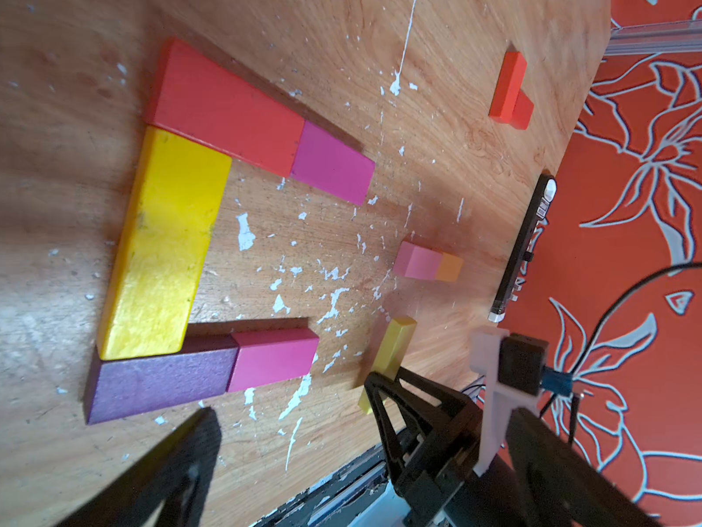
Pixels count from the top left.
In camera coordinates, the red block at pixel (228, 115) has a depth of 0.12 m.
The distance between the camera and the surface at (555, 353) comes out to 0.64 m.
The surface at (583, 317) is at a depth of 0.61 m.
The z-distance from the camera to the surface at (369, 503) is 0.42 m.
The surface at (555, 353) and the red block at pixel (228, 115) sit about 0.76 m from each other.
From where the picture was taken, the surface at (403, 266) is about 0.27 m away.
